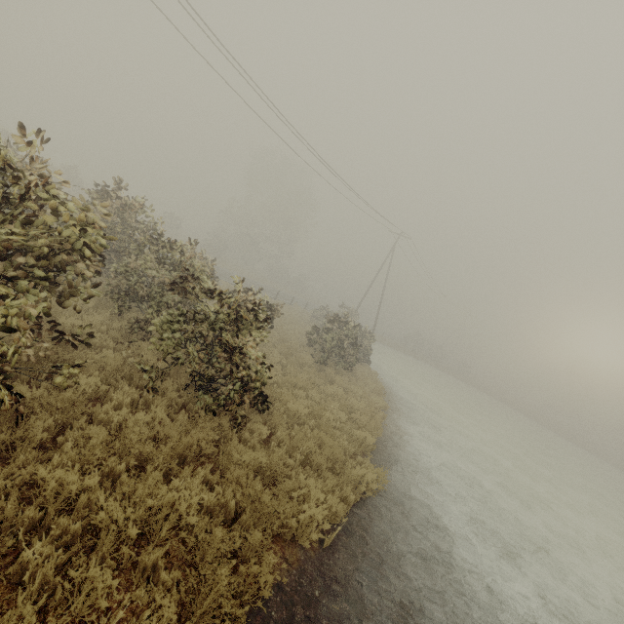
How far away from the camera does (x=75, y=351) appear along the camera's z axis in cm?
650

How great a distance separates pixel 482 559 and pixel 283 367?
8.46m

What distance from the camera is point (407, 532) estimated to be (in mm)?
6820

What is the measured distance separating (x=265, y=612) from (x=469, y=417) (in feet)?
82.2

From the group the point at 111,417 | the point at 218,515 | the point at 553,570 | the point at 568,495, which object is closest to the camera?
the point at 218,515

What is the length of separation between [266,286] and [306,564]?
114 ft

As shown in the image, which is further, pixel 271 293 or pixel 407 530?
pixel 271 293

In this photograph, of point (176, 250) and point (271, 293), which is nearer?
point (176, 250)

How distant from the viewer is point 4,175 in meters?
3.80

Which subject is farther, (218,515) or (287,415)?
(287,415)

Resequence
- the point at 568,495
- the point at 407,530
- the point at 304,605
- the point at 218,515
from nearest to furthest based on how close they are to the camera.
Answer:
the point at 304,605 → the point at 218,515 → the point at 407,530 → the point at 568,495

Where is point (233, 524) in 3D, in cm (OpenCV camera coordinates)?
(-122, 330, 486)

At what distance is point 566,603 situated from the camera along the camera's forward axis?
7.43 m

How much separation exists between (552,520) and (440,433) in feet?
16.4

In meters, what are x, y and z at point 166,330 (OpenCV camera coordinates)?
(-2.91, 0.36, 6.24)

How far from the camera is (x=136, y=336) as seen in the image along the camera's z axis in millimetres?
8875

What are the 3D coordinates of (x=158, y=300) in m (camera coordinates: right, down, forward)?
(-4.09, -0.30, 8.31)

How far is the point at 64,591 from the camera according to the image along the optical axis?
3.02m

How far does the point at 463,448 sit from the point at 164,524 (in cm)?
1509

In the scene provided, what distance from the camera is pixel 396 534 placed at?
21.5 ft

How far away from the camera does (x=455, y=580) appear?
6.20m
